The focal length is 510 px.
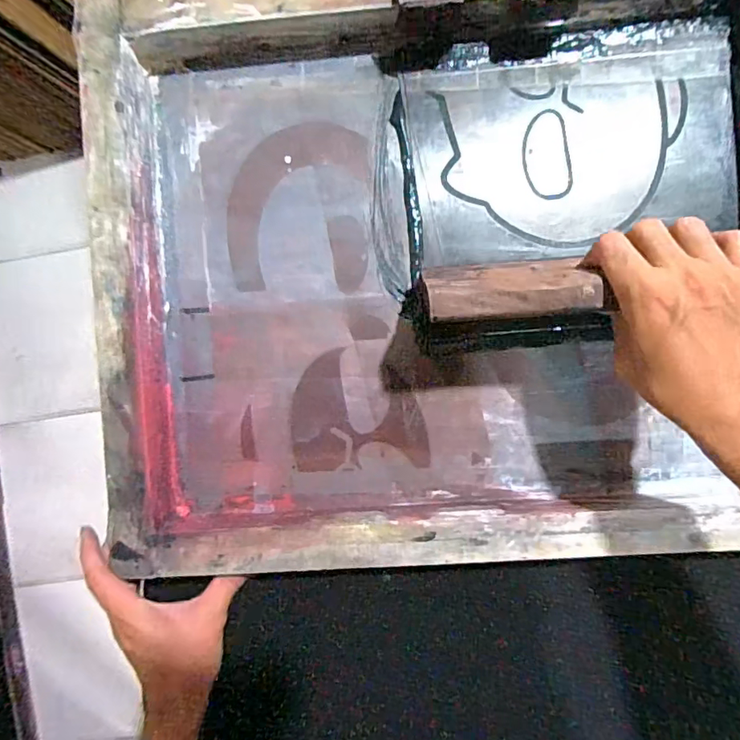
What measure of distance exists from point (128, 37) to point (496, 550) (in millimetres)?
504

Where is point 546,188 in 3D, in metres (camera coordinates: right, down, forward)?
(0.151, -0.154, 0.427)

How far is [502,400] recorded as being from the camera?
0.43 meters

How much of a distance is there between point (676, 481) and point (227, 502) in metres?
0.38

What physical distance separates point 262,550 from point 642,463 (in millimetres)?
323

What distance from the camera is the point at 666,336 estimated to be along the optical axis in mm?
285

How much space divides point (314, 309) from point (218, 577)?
24.1 centimetres

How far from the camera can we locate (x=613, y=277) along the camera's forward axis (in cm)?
30.6

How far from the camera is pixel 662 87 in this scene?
41.6 cm

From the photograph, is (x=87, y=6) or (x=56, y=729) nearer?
(x=87, y=6)

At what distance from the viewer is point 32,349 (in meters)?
1.32

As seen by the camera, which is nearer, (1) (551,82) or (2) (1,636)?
(1) (551,82)

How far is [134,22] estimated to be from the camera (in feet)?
1.37

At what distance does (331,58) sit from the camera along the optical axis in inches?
17.43

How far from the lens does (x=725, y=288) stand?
0.28 m

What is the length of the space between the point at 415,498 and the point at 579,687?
9.00 inches

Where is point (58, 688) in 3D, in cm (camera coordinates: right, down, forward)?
(-81.1, 83.4, 136.3)

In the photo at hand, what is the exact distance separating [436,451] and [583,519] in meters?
0.13

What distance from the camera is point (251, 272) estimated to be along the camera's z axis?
17.56 inches

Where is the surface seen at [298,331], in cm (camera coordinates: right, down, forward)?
(-6.0, -3.2, 44.0)

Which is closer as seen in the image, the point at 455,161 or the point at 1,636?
the point at 455,161
